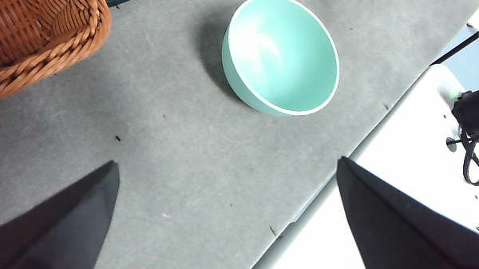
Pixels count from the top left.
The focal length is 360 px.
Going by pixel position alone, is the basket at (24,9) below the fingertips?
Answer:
No.
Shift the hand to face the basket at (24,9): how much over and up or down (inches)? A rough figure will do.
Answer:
Left: 6 inches, up: 1 inch.
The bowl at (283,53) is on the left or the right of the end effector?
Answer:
Right.
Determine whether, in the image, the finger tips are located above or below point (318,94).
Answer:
In the image, the finger tips are below point (318,94).
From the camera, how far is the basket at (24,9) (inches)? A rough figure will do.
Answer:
~11 inches.
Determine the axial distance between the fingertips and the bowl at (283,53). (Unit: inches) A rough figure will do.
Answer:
~11 inches.
